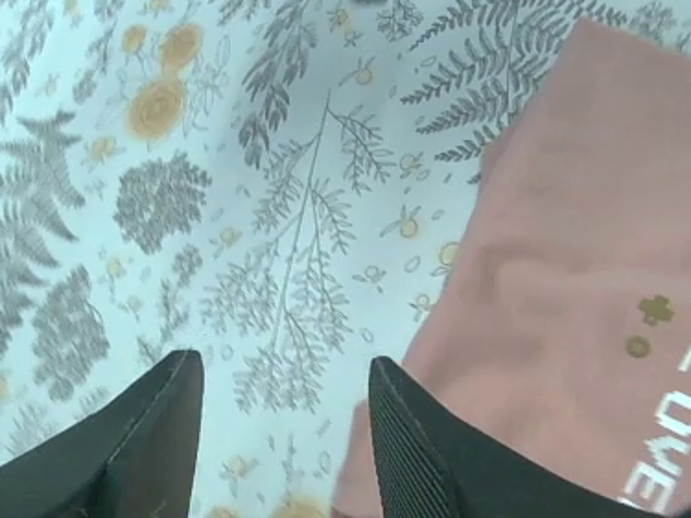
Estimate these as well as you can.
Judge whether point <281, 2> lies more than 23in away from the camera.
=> no
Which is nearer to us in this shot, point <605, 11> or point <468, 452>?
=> Of the two, point <605, 11> and point <468, 452>, the one nearest the camera is point <468, 452>.
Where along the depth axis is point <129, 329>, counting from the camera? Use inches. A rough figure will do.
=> Point <129, 329> sits 15in from the camera.
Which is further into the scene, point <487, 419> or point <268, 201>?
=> Out of point <487, 419> and point <268, 201>, the one further from the camera is point <268, 201>.
